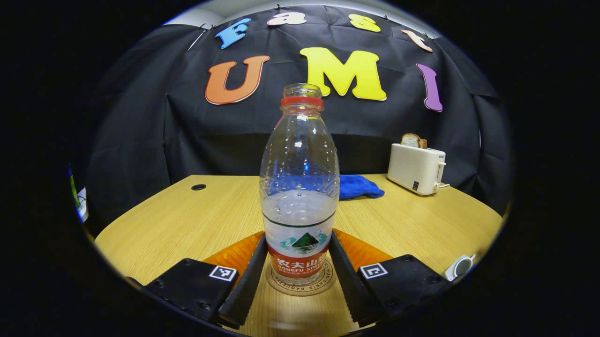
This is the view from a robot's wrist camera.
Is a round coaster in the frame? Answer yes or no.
Yes.

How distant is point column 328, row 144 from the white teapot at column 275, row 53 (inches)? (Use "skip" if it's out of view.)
skip

